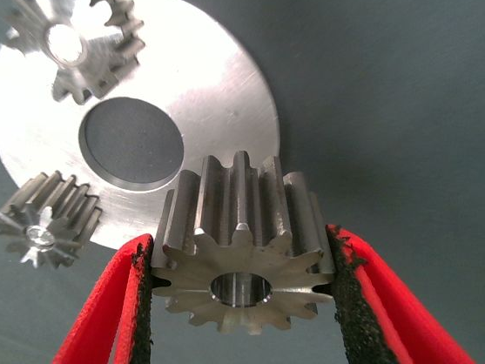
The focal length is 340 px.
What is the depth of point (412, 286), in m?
0.201
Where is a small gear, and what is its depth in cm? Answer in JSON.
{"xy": [50, 216], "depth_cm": 15.5}
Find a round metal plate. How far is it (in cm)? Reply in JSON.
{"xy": [195, 72], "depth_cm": 14.4}
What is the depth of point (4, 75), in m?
0.150
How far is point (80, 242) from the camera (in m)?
0.166
